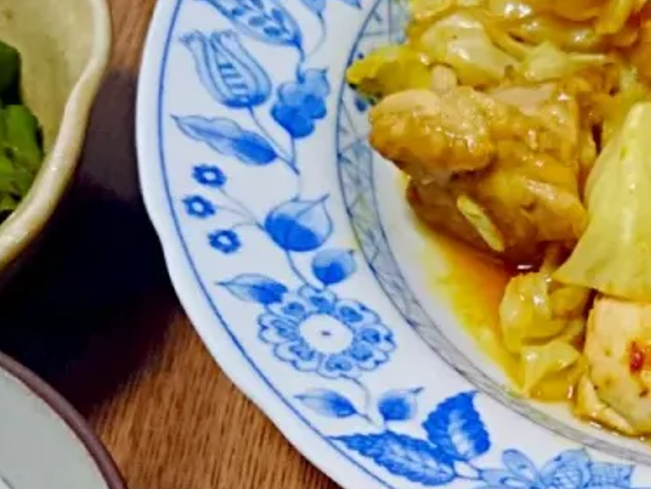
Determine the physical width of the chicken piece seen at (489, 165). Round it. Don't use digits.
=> three centimetres
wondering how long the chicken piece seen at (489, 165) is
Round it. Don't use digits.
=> five centimetres
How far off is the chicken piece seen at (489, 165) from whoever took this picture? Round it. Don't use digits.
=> thirty-nine centimetres
